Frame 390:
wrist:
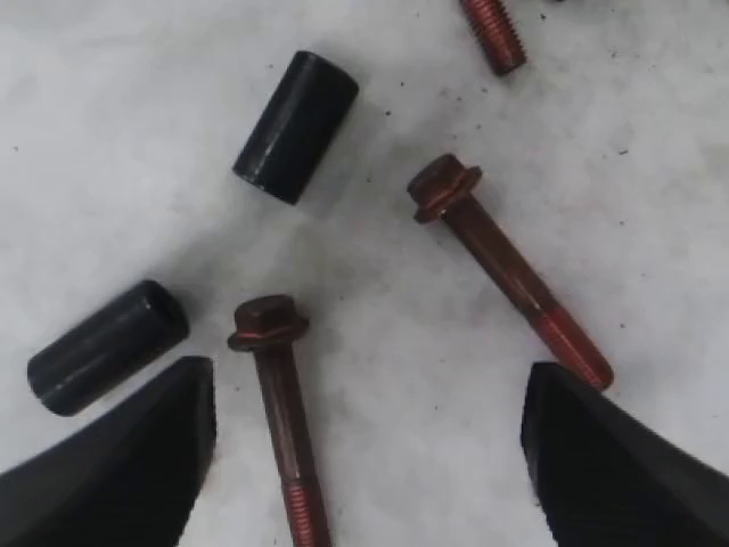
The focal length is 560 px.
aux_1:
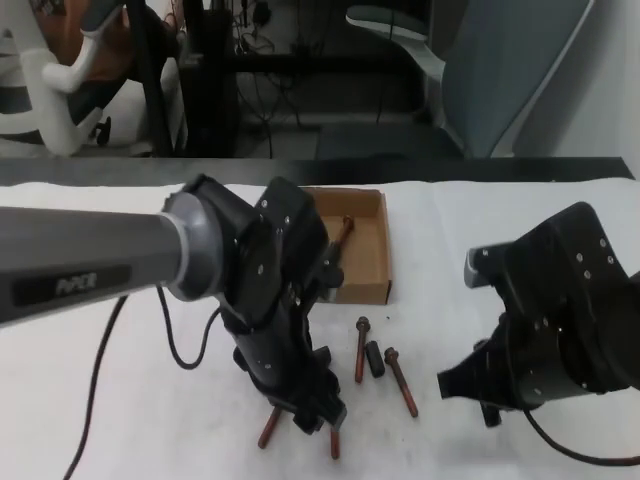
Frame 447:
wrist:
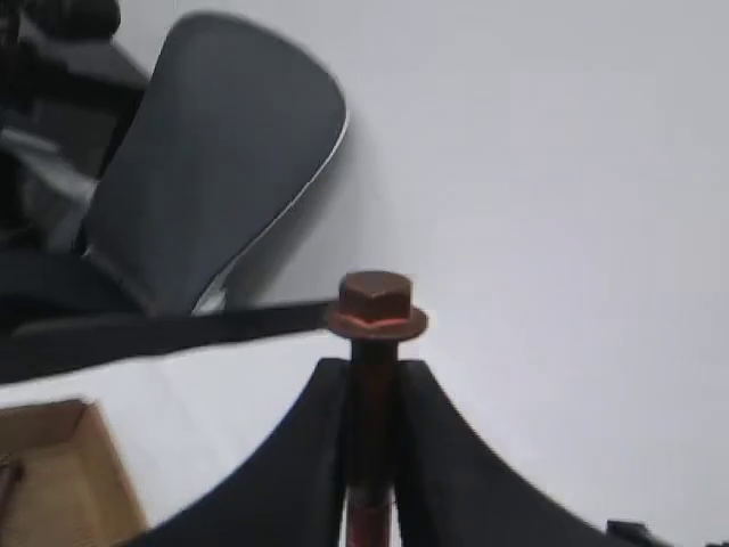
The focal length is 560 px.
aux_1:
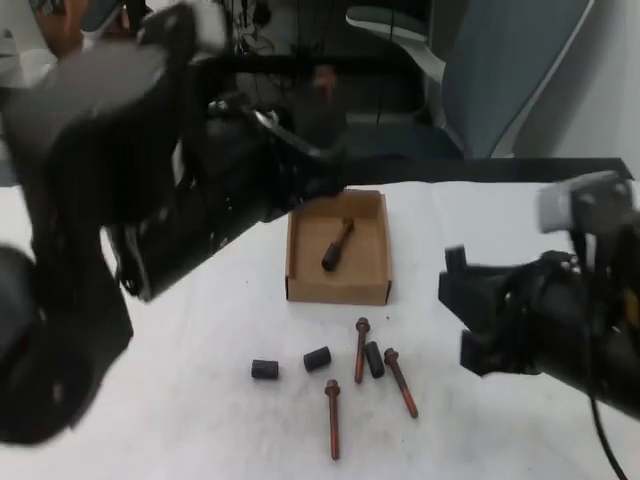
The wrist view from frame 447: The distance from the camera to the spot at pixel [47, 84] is 44.0 in.
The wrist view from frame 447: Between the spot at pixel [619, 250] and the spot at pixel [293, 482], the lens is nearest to the spot at pixel [293, 482].
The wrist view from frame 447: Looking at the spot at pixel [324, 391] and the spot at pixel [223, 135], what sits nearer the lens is the spot at pixel [324, 391].
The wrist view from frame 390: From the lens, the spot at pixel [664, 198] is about 6.1 in away.
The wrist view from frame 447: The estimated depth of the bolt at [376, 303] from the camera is 4.0 in.
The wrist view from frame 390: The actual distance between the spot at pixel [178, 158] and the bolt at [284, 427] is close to 3.0 in.
